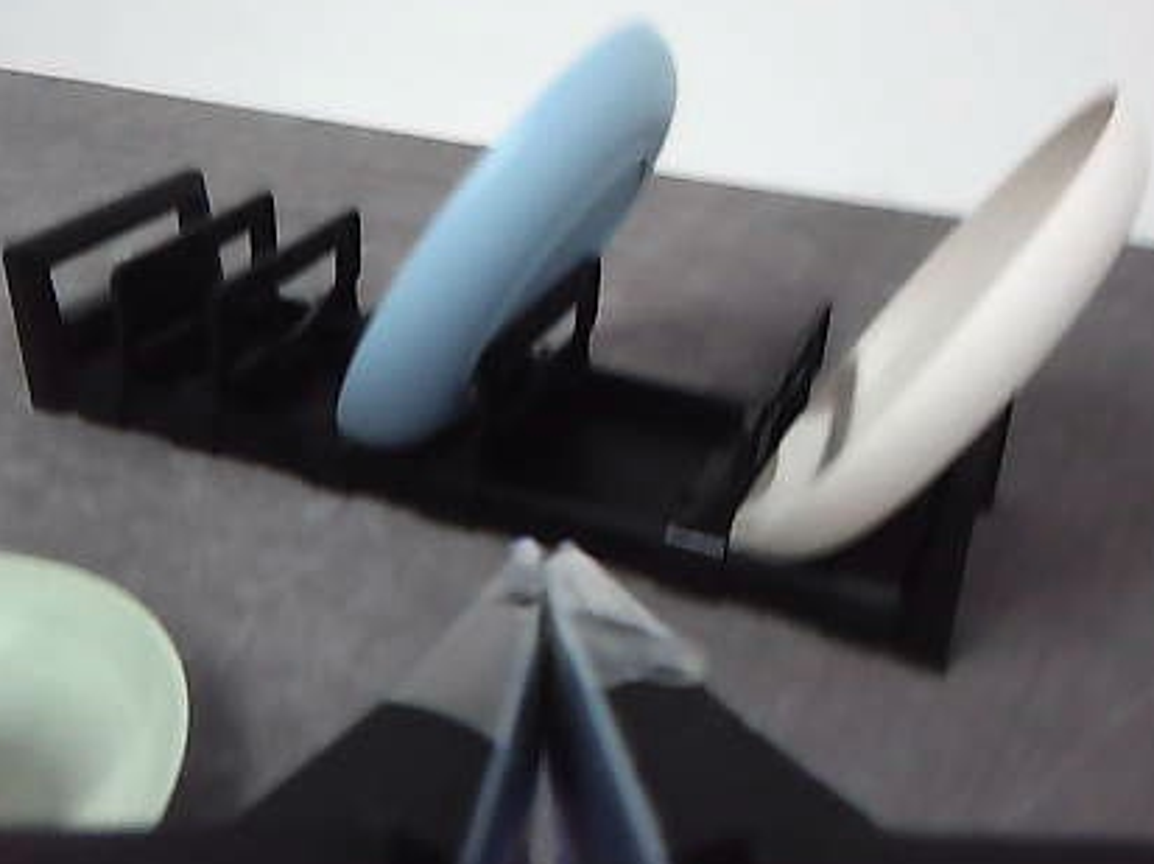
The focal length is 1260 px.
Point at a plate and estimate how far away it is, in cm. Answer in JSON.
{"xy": [540, 205], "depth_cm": 40.0}
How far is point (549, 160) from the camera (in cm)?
39.5
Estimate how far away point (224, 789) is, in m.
0.374
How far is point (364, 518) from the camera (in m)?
0.493
